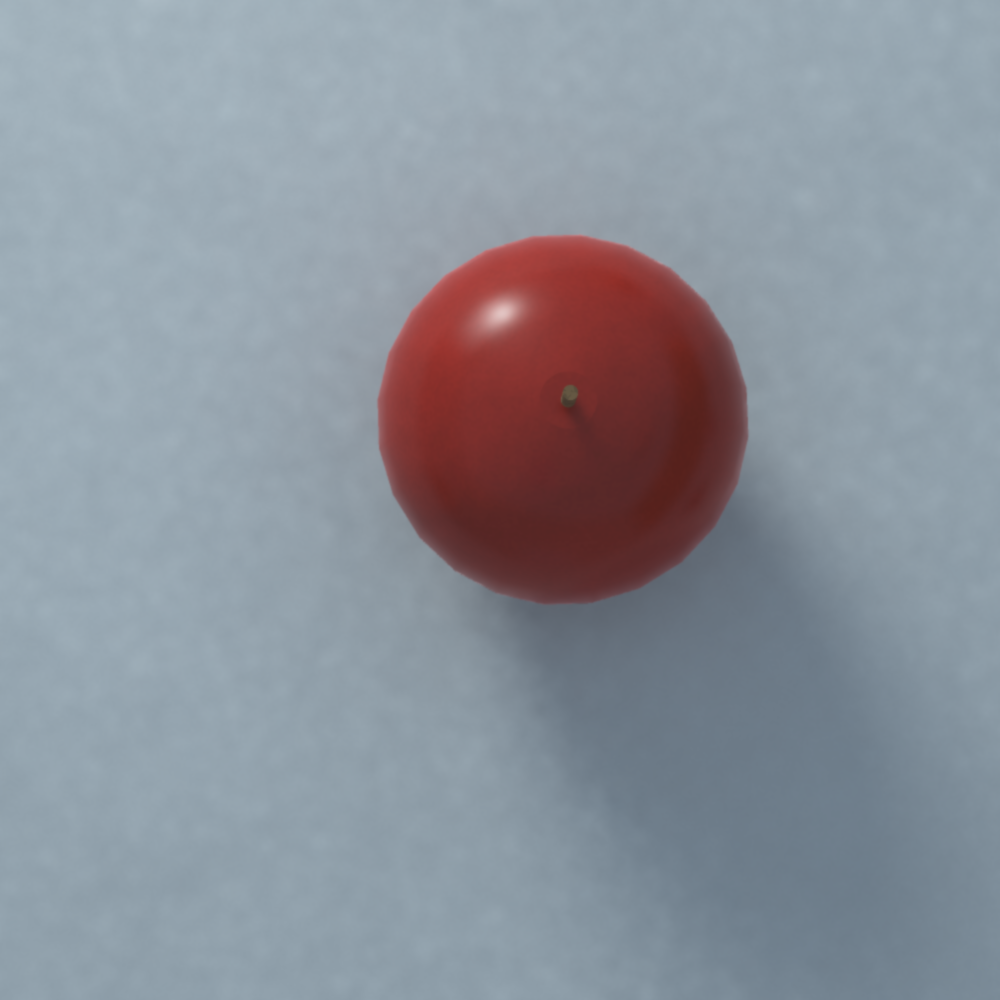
Operator: depth from camera for the point at (530, 582)
Measure in cm. Just the number.
Robot: 36.4
Operator: From the camera, how far is the point at (464, 283)? Measure in cm. Just the number.
Robot: 36.3
Operator: Depth order question: does the point at (589, 399) come after the point at (963, 386) going away from the camera? True or false?
Robot: False
Operator: Hey, which is nearer the camera, the point at (376, 365) or the point at (445, 451)?
Robot: point at (445, 451)
Operator: what is distance between the point at (464, 283) and the point at (445, 451)
Measure in cm. Just the number.
Robot: 3.1
